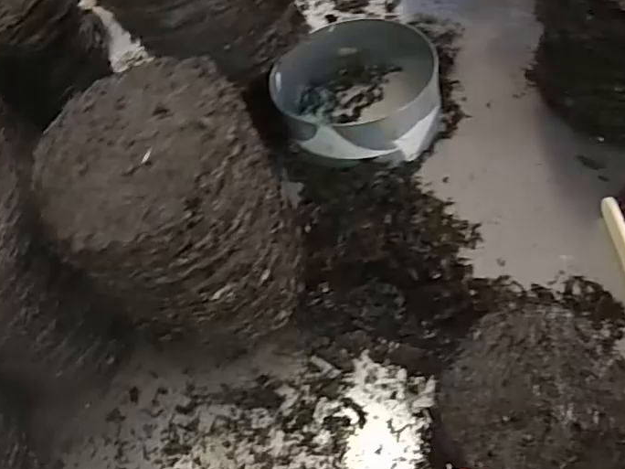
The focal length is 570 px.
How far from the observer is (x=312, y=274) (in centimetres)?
60.7

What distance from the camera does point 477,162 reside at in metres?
0.65

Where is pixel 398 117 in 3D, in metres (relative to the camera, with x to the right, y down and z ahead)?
(0.100, -0.136, 0.639)

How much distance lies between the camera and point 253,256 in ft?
1.62

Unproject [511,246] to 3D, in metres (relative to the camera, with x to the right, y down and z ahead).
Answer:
(0.215, 0.007, 0.585)

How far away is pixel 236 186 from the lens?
44.8 cm

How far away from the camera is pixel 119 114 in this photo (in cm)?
48.1

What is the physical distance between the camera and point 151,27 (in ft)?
2.03

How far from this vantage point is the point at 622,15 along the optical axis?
1.584 ft

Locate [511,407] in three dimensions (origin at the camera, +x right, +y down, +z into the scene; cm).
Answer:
(18.1, 14.7, 46.5)

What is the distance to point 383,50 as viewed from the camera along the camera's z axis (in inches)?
31.27

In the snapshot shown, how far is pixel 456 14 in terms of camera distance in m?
0.83
